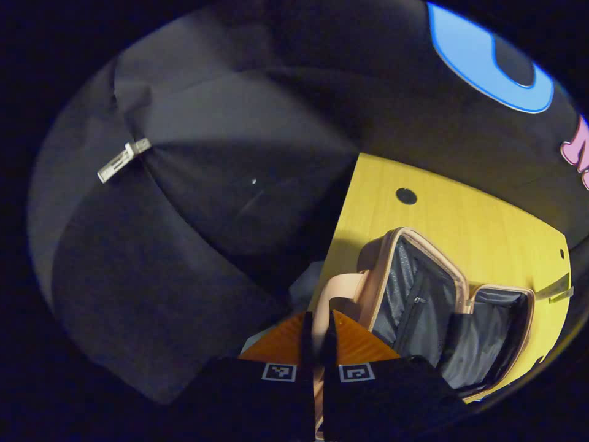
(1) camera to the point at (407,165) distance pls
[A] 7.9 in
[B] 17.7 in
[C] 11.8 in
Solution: B
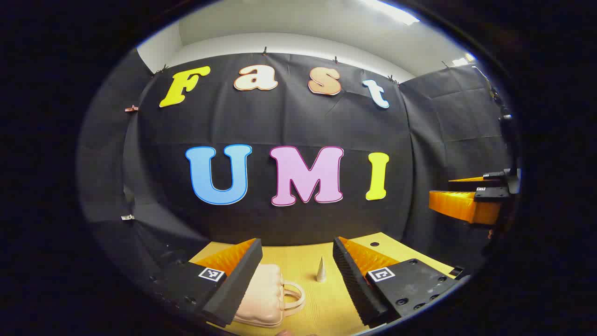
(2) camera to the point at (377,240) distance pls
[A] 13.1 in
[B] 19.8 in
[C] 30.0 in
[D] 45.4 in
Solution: C
